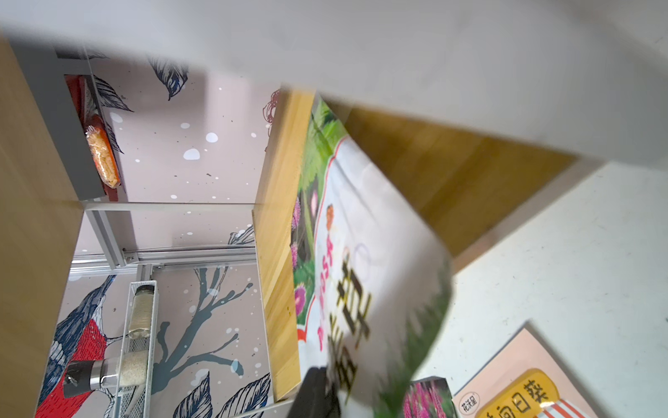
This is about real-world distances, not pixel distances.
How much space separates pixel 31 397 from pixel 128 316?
0.515 meters

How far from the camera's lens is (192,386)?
0.682 meters

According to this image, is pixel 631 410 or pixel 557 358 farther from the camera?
pixel 557 358

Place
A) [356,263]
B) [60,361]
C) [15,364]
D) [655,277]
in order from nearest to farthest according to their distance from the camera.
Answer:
[356,263] < [655,277] < [15,364] < [60,361]

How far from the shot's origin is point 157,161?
60.1 centimetres

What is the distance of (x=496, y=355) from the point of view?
22.9 cm

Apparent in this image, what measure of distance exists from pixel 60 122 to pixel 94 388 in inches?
19.89

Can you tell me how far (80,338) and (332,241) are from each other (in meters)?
0.862

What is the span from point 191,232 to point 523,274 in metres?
0.791

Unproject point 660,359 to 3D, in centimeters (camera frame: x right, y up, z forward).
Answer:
(17.7, -7.6, 14.6)

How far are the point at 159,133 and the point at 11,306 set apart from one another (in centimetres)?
44.8

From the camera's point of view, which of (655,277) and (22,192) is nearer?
(655,277)

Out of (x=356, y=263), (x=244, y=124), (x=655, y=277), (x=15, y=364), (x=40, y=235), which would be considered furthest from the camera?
(x=244, y=124)

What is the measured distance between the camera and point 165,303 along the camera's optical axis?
0.763 m

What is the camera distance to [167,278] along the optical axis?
0.798 metres

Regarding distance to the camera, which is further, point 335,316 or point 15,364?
point 15,364

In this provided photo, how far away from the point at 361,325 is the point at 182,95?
561 mm

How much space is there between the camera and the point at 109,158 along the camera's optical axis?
1.192 ft

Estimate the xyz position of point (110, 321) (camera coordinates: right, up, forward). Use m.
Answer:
(-0.548, -0.258, 0.698)

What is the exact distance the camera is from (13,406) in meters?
0.172

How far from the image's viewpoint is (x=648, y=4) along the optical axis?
15.6 cm

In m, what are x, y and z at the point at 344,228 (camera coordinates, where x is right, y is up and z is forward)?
(0.003, -0.006, 0.087)

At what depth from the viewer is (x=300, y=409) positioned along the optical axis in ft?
0.235
